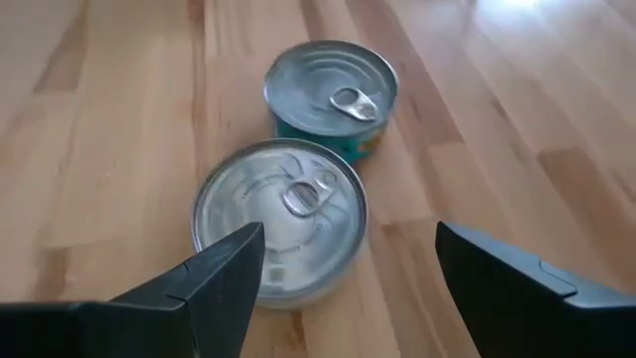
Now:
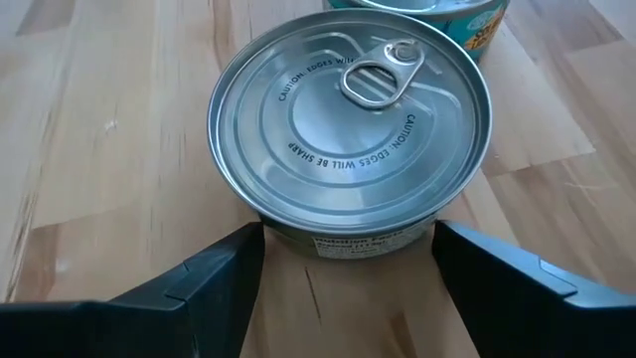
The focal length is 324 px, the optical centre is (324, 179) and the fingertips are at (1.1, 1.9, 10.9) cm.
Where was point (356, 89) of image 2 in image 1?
[292, 199]
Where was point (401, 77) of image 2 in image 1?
[322, 196]
